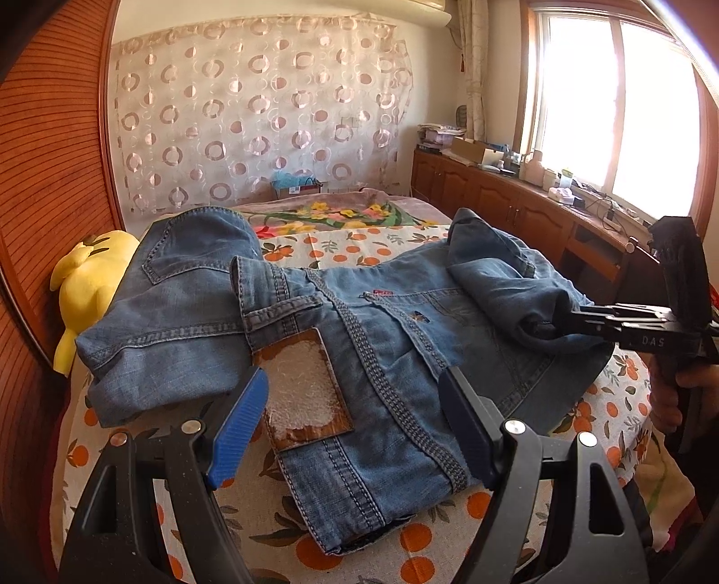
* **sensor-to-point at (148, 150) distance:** 1.299 m
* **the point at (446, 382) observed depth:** 0.099 m
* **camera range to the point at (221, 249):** 0.257 m
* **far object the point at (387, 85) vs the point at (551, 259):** the point at (387, 85)
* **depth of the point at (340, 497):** 0.118 m
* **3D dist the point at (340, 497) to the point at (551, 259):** 1.498 m
